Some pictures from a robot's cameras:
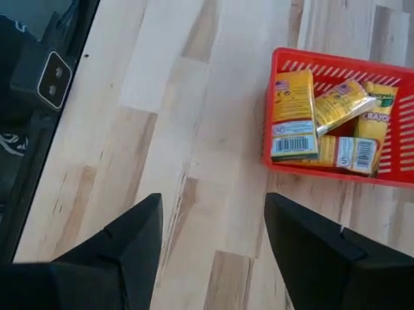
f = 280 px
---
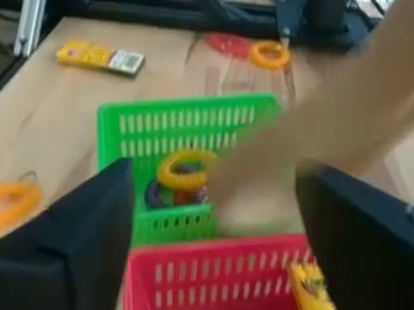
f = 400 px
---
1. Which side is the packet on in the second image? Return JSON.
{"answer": "left"}
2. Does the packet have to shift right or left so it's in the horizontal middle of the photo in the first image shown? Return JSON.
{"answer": "left"}
